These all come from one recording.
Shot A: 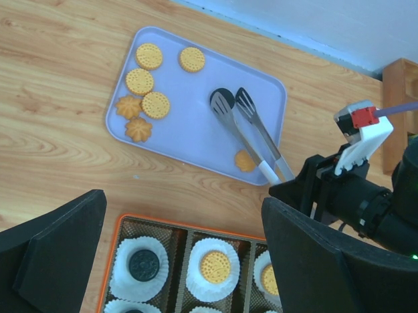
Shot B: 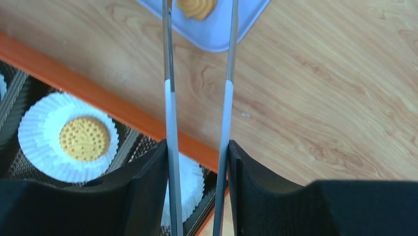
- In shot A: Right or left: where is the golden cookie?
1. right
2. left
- 2
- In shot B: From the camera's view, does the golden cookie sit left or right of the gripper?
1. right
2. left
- 2
